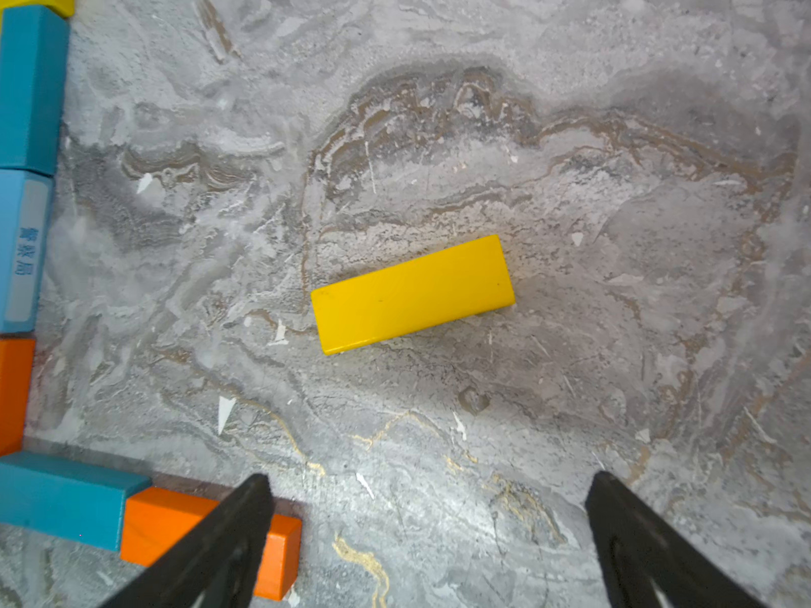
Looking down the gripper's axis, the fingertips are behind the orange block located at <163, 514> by 1.7 inches.
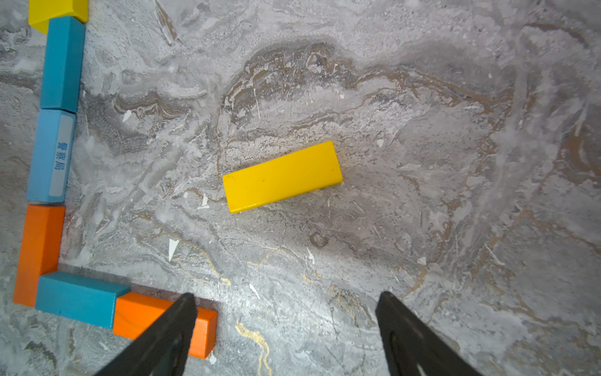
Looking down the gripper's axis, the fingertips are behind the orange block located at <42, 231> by 3.9 inches.
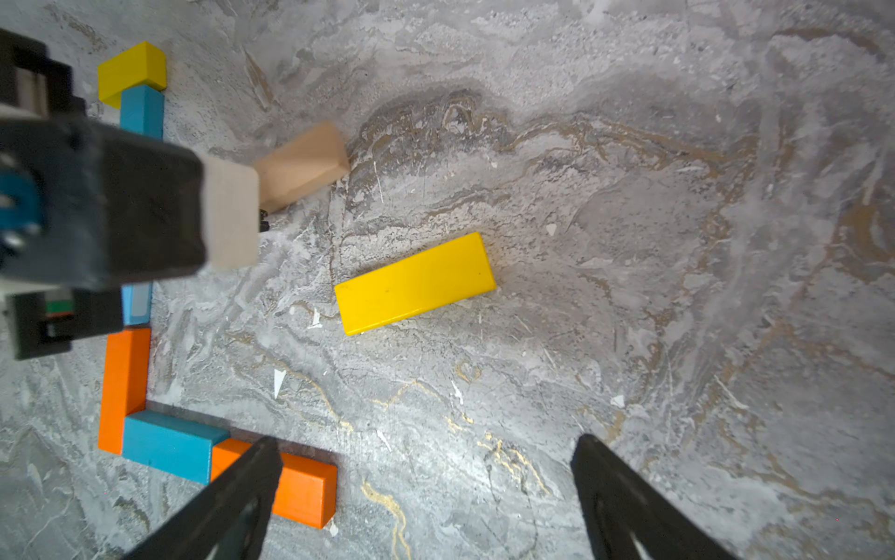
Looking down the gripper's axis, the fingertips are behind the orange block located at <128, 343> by 5.2 inches.
